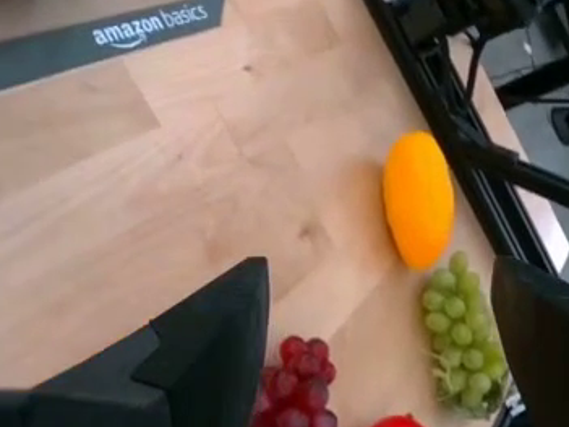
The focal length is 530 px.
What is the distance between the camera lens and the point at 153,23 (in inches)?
13.92

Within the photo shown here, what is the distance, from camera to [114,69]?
32.8 cm

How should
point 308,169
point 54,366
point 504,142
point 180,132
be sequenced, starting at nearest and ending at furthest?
point 54,366, point 180,132, point 308,169, point 504,142

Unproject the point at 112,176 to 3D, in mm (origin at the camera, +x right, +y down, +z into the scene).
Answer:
(-98, -22, 311)

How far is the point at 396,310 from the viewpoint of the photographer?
437mm

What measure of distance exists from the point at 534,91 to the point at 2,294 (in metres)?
1.460

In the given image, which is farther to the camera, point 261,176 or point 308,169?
point 308,169

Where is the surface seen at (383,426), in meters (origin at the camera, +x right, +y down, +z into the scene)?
(0.067, 0.143, 0.354)

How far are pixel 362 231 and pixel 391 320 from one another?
0.077 m

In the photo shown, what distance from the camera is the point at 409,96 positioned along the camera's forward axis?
20.79 inches

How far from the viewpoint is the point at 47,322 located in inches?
10.71

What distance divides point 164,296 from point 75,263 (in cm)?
5.3

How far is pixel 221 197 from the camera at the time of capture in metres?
0.355

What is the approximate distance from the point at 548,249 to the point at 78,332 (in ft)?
1.876

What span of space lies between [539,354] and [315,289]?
12.05 inches

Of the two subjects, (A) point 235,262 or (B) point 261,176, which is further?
(B) point 261,176

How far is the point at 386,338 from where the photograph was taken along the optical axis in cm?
42.0

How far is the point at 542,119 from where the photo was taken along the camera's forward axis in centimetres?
287.6

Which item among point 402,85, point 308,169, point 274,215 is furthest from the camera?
point 402,85

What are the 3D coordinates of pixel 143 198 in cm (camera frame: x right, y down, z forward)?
(-8.3, -0.9, 32.0)

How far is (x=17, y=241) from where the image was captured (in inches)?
10.72

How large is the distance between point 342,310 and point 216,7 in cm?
24.7
